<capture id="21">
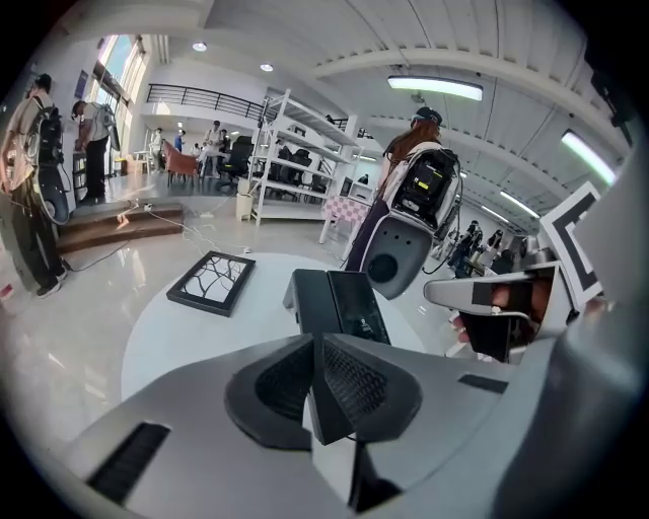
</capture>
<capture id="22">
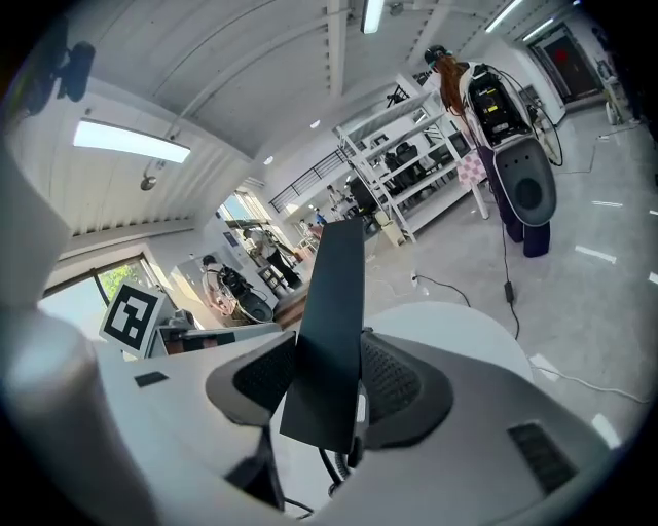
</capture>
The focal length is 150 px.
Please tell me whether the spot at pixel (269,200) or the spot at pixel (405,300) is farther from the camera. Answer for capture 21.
spot at pixel (269,200)

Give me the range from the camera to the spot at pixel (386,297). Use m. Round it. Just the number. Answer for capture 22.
1.5

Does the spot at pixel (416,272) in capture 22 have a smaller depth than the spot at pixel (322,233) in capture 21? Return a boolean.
true

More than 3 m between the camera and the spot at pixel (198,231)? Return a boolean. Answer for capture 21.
false

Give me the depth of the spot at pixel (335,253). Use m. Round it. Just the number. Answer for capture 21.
2.2

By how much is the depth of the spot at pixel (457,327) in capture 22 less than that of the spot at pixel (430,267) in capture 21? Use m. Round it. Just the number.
2.7

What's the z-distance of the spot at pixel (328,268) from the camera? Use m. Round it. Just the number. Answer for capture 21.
0.4

